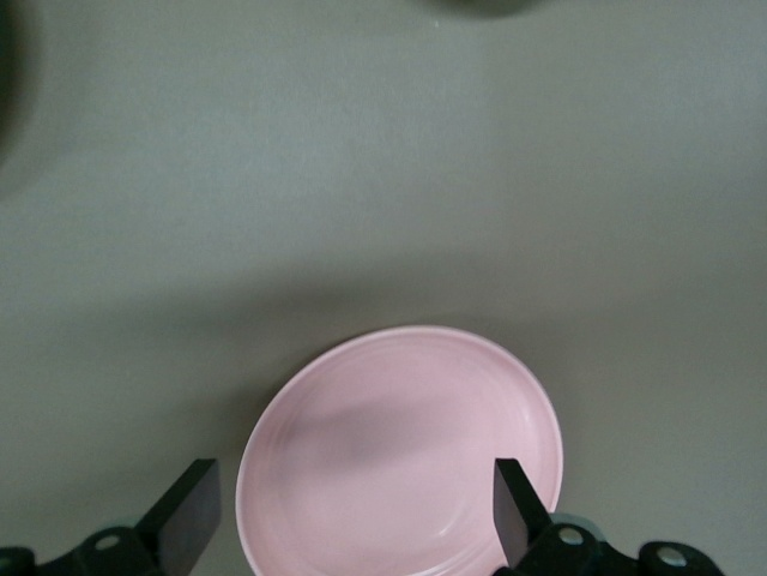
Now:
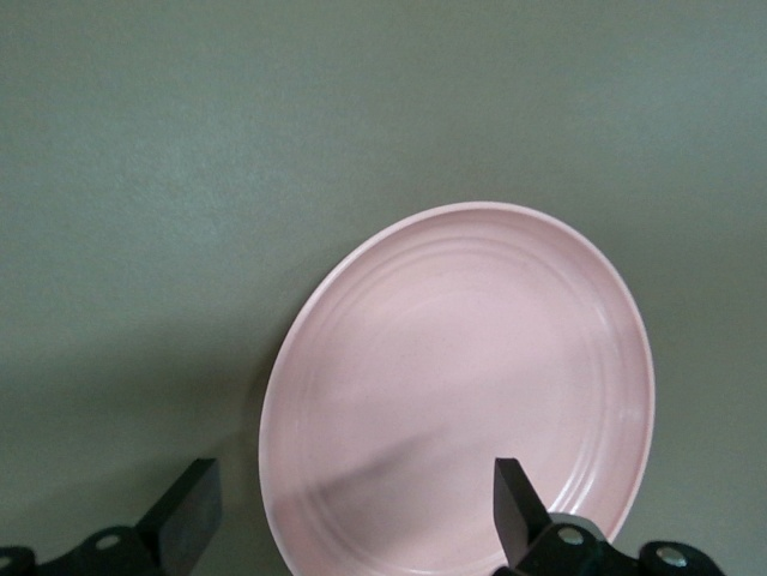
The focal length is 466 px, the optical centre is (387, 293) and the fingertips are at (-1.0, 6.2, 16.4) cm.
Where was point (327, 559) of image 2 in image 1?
[286, 561]
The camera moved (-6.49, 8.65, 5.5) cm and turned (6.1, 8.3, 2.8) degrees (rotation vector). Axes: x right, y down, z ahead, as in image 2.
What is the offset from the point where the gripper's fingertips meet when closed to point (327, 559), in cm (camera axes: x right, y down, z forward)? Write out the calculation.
Match in image 1: (286, 561)
Lens distortion: small
Without the rotation = (286, 561) rotated by (-6.1, -8.3, -2.8) degrees = (218, 653)
Disparity in x = 218 − 327 = -109 px
Pixels from centre = 218 − 387 = -169 px
Depth = (focal length × move right − pixels from centre × move ahead) ÷ disparity = (466 × (-6.49) − (-169) × 5.5) ÷ (-109) = (-3024.34 − (-929.5)) ÷ (-109) = -2094.84 ÷ (-109) = 19.2 cm
Right of the camera = (x − centre x) × depth ÷ focal length = (327 − 387) × 19.2 ÷ 466 = -2.5 cm
Down from the camera = (y − centre y) × depth ÷ focal length = (559 − 293) × 19.2 ÷ 466 = 11.0 cm
From the fingertips = (right, down, depth) − fingertips = (-2.5, 11.0, 19.2) − (-1.0, 6.2, 16.4) = (-1.5, 4.8, 2.8) cm
Would the fingertips close on that exact spot? no
